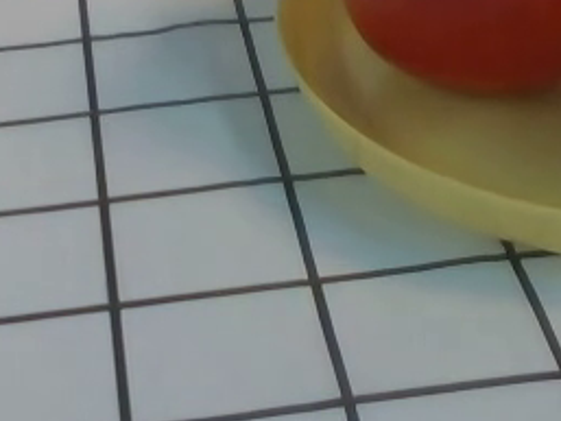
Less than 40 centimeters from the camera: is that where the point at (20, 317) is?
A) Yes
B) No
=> A
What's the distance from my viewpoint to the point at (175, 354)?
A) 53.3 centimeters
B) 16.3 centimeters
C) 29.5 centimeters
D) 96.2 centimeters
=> C
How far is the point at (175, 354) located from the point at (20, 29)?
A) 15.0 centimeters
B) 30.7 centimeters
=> A
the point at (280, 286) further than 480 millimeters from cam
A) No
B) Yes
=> A
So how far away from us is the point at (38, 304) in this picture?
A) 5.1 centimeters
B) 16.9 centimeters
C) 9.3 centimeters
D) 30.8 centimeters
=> D
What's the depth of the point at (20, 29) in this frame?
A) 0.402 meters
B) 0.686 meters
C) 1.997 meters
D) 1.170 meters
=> A
